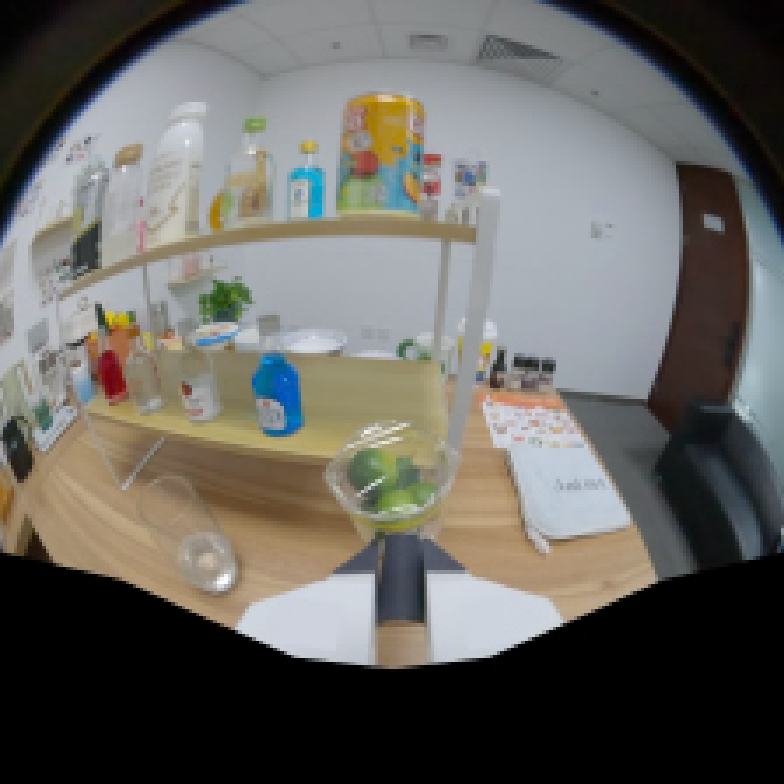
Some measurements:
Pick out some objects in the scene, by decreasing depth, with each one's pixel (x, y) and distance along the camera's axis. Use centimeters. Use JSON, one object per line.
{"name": "green potted plant", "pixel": [225, 302], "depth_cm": 130.3}
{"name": "small dark bottle", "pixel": [498, 376], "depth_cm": 66.0}
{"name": "white bottle", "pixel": [491, 334], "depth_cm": 61.4}
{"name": "clear glass bottle", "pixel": [201, 397], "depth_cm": 23.7}
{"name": "clear glass bottle", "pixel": [141, 369], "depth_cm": 23.4}
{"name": "clear glass bottle", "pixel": [306, 187], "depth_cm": 23.1}
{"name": "clear drinking glass", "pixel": [173, 509], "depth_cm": 22.6}
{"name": "clear glass bottle", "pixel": [278, 390], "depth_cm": 22.4}
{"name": "clear glass bottle", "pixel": [250, 176], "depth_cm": 14.9}
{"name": "yellow tin can", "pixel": [411, 145], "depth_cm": 13.7}

